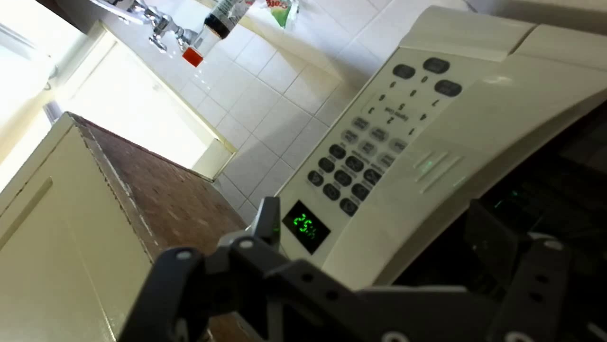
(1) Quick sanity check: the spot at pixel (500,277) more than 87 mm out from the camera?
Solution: yes
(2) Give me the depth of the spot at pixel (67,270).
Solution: Somewhere near 401 mm.
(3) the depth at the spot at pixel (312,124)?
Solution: 705 mm or so.
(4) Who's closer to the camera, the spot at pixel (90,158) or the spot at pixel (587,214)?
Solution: The spot at pixel (587,214) is nearer the lens.
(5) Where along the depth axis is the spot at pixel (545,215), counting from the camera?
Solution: 174 mm from the camera.
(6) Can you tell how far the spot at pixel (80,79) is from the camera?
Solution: About 1383 mm from the camera.
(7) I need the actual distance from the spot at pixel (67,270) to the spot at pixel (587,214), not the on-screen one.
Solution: 481 mm or so.
